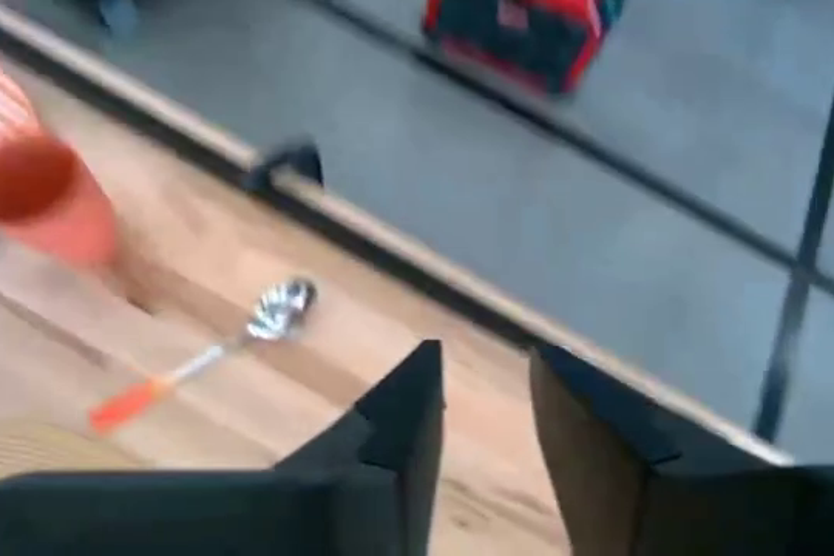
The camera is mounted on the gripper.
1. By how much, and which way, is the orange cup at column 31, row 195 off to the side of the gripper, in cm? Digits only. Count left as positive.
+33.4
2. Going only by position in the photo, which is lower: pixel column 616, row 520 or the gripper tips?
pixel column 616, row 520
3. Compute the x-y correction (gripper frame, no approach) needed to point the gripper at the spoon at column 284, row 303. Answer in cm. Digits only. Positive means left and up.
[+15.6, -12.4]
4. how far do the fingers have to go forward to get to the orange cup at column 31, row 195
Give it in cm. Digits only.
29.1
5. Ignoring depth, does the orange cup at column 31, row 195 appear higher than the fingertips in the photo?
yes
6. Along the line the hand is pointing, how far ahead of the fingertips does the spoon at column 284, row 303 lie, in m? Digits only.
0.325
